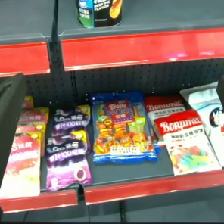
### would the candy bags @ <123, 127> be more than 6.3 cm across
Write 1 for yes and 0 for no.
1

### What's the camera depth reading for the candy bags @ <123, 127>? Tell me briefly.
Its depth is about 68.1 cm.

